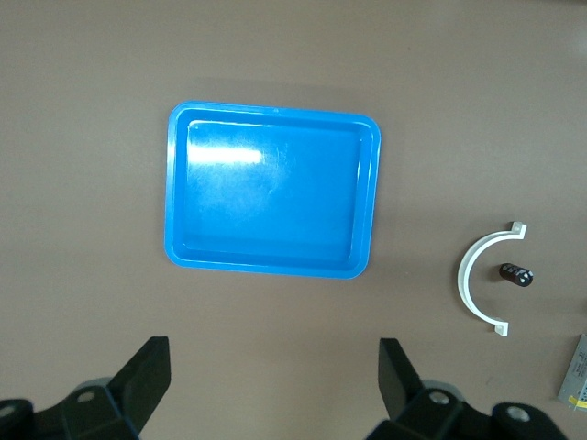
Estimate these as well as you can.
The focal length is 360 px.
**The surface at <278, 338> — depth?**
From where the picture was taken, the surface at <278, 338> is about 62.6 cm away.

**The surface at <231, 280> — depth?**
From where the picture was taken, the surface at <231, 280> is about 61.1 cm away.

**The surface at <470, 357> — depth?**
From where the picture was taken, the surface at <470, 357> is about 63.9 cm away.

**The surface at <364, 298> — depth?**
From where the picture was taken, the surface at <364, 298> is about 62.1 cm away.

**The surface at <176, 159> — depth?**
From where the picture was taken, the surface at <176, 159> is about 56.1 cm away.

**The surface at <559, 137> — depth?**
From where the picture was taken, the surface at <559, 137> is about 59.3 cm away.

